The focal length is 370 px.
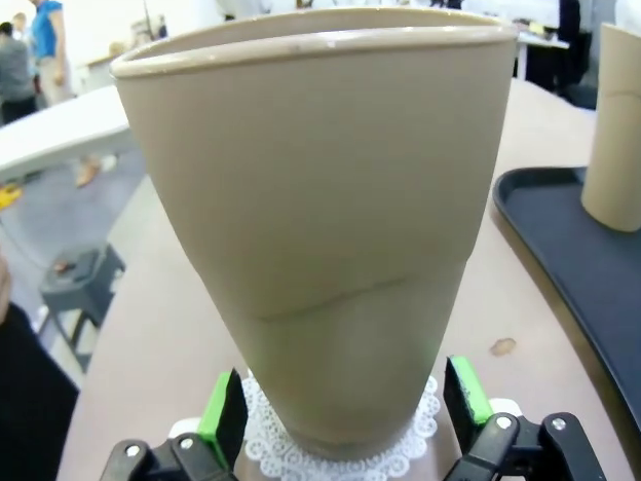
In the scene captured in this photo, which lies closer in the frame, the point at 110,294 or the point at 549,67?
the point at 110,294

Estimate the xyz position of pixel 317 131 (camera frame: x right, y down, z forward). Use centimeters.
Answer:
(0.0, -1.6, 5.2)

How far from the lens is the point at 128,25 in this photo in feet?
10.26

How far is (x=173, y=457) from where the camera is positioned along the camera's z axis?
81mm

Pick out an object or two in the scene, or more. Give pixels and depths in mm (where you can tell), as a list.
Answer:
- tray [579,271]: 211 mm
- coaster [346,477]

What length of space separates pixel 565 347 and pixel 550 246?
89 mm

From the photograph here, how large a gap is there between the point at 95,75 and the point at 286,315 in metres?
4.31

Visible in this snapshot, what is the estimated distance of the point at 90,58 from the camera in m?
3.26

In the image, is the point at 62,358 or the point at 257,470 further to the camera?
the point at 62,358

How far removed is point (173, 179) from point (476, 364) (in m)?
0.17

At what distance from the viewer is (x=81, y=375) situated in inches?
44.46

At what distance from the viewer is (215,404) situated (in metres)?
0.10

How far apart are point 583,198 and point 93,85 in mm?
4362

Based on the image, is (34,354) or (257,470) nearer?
(257,470)

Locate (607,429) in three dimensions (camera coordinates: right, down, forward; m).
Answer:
(0.141, 0.092, 0.128)

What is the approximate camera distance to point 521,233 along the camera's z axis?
0.763 feet

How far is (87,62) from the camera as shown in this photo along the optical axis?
325.3cm

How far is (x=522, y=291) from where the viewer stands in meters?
0.21
